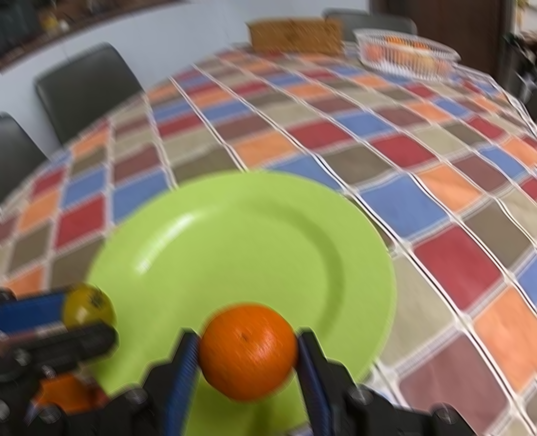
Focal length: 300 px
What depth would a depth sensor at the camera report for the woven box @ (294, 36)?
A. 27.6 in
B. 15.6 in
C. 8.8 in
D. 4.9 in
A
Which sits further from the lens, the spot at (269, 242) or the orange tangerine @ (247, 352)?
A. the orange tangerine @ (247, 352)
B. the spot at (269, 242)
B
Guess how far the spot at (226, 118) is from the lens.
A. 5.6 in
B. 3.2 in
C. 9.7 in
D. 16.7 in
D
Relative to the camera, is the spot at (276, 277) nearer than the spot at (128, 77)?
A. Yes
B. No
A
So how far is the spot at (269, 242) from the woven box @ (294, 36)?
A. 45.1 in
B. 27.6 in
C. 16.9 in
B
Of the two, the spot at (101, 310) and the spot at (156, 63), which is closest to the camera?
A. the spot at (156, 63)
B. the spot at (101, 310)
B
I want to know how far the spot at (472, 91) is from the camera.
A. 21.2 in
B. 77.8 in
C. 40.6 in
A
